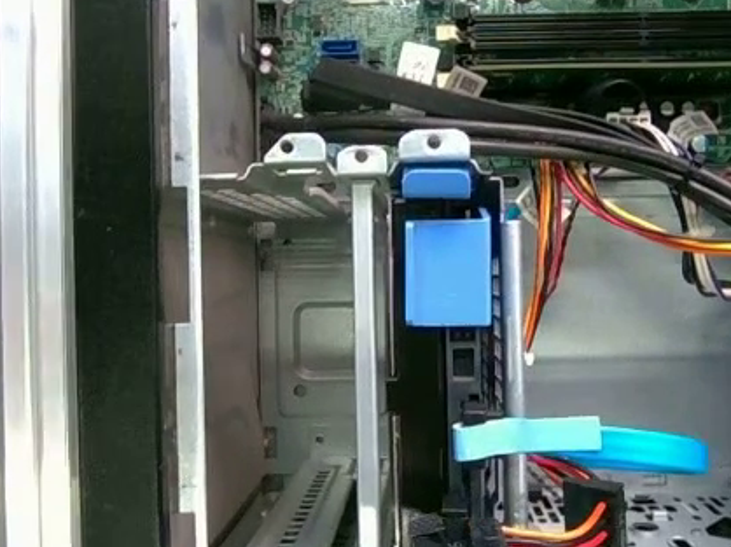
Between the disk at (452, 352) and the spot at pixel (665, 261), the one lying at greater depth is the spot at pixel (665, 261).
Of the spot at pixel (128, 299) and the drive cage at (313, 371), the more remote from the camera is the drive cage at (313, 371).
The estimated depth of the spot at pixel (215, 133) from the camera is 26.0cm.
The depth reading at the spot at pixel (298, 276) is 32.7cm.
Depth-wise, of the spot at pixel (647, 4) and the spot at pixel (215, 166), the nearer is the spot at pixel (215, 166).
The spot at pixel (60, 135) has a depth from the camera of 34.2cm.
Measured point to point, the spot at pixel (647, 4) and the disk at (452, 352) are 21.4cm apart.
